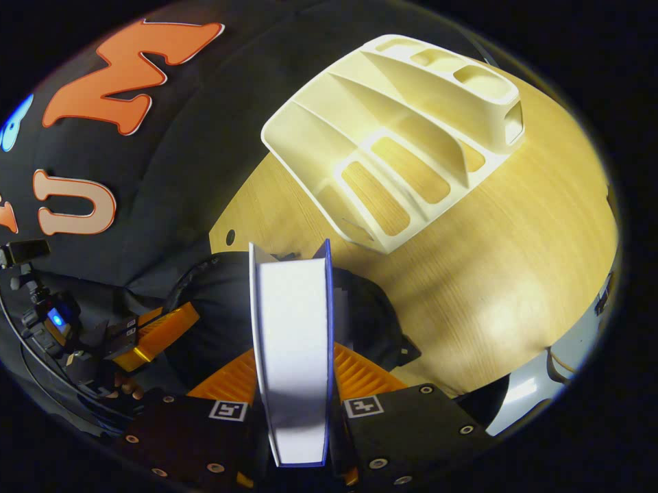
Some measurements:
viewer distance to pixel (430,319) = 279 millimeters
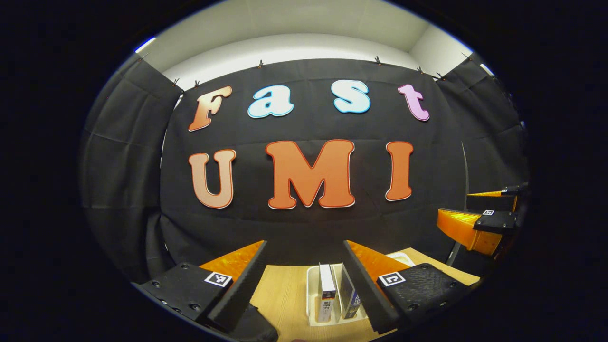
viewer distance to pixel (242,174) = 688 millimeters
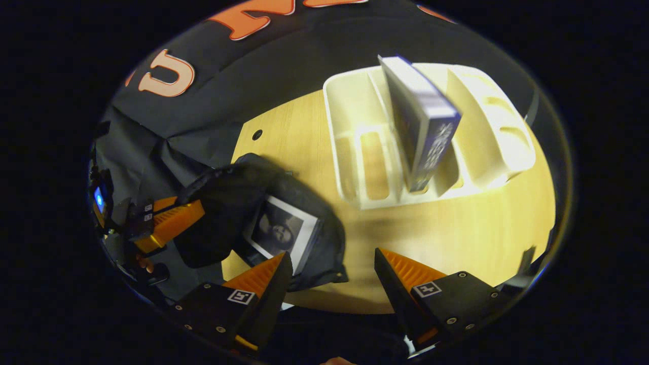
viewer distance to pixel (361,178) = 342 millimeters
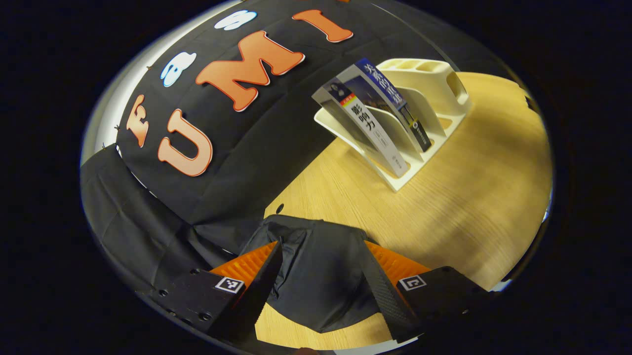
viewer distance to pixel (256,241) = 419 millimeters
